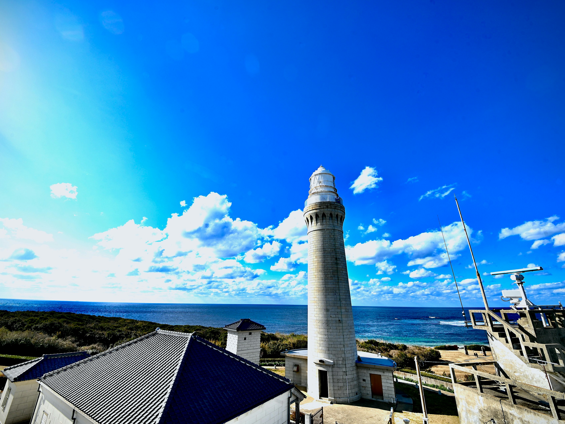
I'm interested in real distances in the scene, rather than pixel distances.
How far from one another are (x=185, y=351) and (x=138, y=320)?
72.4m

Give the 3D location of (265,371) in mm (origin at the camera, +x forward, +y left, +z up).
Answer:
(11920, 834, -8022)

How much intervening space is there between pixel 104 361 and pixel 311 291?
43.9 ft

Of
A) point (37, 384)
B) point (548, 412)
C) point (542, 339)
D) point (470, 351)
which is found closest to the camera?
point (548, 412)

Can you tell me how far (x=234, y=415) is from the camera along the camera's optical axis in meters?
8.34

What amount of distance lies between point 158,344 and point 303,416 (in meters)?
9.12

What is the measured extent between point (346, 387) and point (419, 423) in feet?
14.8

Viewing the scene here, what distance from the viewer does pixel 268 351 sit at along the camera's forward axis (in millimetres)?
30772

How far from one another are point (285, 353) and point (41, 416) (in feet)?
51.3

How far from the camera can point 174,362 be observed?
1028 cm

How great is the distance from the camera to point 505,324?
38.7 feet

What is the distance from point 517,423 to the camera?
9.94 meters

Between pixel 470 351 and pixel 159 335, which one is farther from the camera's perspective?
pixel 470 351

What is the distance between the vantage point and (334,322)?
58.1 feet

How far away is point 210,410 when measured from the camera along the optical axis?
8103 millimetres

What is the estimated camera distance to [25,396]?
13487 millimetres

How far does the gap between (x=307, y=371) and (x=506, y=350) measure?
1246 cm

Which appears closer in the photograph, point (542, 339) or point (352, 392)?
point (542, 339)

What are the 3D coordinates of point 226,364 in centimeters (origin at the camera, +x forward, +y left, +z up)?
(1120, 263, -718)

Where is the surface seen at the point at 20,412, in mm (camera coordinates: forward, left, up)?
(13352, 14662, -11375)

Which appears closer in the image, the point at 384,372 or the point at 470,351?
the point at 384,372

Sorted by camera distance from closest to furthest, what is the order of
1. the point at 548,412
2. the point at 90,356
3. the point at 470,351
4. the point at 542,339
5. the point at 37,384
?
the point at 548,412 → the point at 542,339 → the point at 37,384 → the point at 90,356 → the point at 470,351

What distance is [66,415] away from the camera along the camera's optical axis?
33.5 feet
